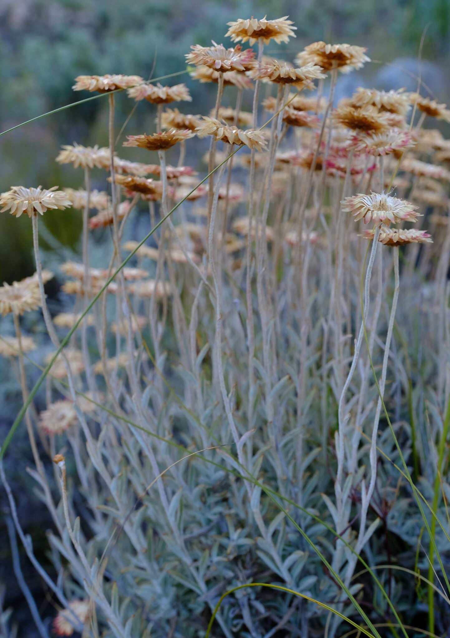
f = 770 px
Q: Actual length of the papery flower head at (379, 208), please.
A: I'd put the papery flower head at (379, 208) at 3.3 centimetres.
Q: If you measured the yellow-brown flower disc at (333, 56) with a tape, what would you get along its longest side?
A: Probably 3.7 centimetres.
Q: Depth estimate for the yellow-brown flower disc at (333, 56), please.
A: It's roughly 38.9 centimetres from the lens.
